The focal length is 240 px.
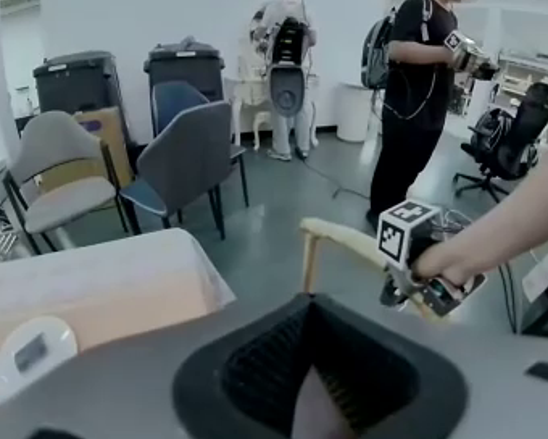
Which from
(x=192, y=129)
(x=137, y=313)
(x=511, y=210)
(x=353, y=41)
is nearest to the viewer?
(x=511, y=210)

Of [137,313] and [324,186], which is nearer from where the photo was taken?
[137,313]

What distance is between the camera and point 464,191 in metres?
1.869

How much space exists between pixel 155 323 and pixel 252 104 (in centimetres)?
220.4

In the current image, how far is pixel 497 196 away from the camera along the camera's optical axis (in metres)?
1.577

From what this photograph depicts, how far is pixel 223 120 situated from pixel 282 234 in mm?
799

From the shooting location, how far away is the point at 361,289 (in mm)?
1152

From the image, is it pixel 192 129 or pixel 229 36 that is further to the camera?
pixel 229 36

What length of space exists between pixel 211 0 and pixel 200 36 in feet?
1.209

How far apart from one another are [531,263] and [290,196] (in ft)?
5.967

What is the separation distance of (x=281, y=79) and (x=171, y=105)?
1.035 metres

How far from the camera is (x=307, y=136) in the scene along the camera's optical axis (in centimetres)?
238.6

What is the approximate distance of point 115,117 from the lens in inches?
54.60

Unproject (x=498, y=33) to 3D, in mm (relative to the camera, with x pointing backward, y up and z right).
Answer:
(-2058, 2754, 3405)

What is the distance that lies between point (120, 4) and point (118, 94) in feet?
2.919

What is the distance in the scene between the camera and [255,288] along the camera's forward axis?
1.186 metres

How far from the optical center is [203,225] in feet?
5.075

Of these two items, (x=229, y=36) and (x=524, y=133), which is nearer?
(x=524, y=133)

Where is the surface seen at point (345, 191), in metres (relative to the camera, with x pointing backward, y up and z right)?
(-1.897, 0.221, 0.578)

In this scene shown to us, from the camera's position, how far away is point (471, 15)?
2.262 metres

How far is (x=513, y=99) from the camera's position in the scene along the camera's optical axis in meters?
2.343

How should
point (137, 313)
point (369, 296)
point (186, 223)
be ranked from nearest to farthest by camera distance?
point (137, 313) < point (369, 296) < point (186, 223)

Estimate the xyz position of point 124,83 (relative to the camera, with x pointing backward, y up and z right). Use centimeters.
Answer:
(-188.7, 118.5, -142.3)
